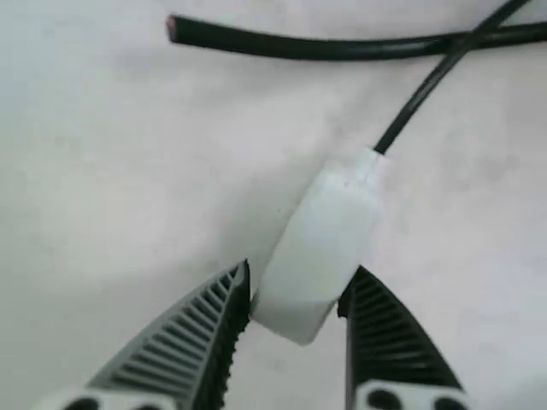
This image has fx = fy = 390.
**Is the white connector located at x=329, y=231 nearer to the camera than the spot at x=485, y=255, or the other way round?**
The white connector located at x=329, y=231, by the look of it.

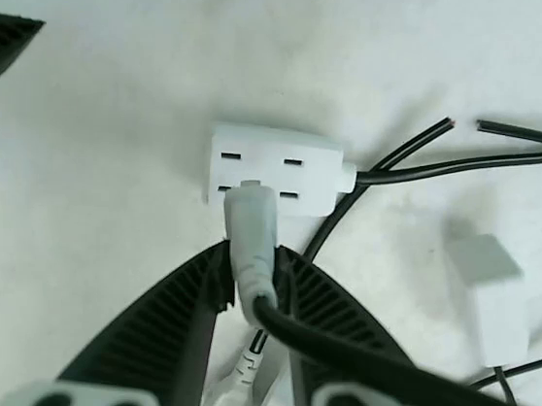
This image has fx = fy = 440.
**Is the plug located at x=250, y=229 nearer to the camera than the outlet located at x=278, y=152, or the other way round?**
The plug, by the look of it.

